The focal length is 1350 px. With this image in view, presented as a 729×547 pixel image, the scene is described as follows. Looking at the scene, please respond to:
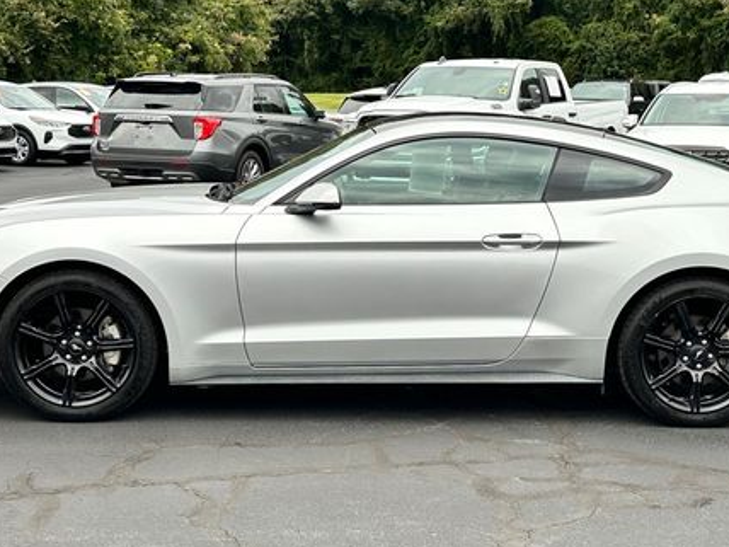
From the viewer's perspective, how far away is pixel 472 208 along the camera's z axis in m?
6.40

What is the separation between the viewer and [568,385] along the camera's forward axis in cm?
733

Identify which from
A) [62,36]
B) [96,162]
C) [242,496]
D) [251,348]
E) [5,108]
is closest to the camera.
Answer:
[242,496]

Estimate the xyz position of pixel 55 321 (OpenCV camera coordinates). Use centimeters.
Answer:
(-146, 22, 642)

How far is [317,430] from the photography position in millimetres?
6372

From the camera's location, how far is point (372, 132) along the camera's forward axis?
676 cm

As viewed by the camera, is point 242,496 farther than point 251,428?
No

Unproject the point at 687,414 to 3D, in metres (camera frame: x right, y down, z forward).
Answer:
(1.53, 0.67, 6.37)

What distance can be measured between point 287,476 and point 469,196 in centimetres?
169

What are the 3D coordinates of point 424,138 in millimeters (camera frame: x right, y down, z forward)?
(292, -650, 6515)

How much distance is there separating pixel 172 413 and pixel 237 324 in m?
0.68

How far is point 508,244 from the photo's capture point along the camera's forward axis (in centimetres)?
629

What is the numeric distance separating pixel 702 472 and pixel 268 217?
2283 mm

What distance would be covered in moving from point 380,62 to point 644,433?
64.3m

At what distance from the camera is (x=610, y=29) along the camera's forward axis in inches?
2440

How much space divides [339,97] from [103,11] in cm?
2622

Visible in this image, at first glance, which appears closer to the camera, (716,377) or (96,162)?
(716,377)

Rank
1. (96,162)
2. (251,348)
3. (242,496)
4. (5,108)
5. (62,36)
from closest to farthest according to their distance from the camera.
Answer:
(242,496) < (251,348) < (96,162) < (5,108) < (62,36)

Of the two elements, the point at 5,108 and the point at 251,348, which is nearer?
the point at 251,348

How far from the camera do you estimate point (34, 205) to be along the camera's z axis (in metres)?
6.86

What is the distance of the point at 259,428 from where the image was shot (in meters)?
6.40

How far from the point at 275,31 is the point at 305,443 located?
205 feet

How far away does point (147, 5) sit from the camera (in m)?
43.6
